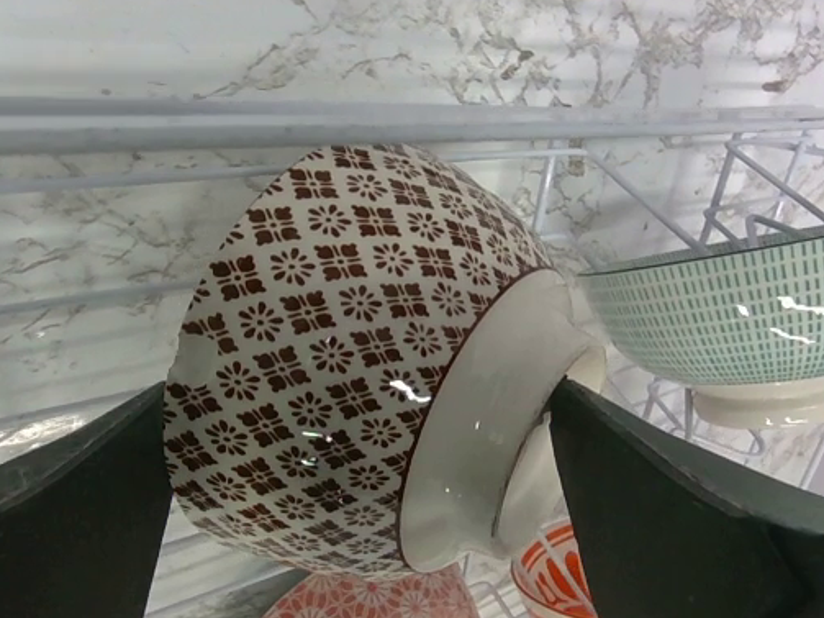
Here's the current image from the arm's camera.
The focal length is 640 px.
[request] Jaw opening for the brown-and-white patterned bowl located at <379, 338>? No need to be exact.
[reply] Approximately 7 centimeters.
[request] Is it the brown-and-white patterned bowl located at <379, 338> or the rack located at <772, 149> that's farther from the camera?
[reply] The rack is deeper.
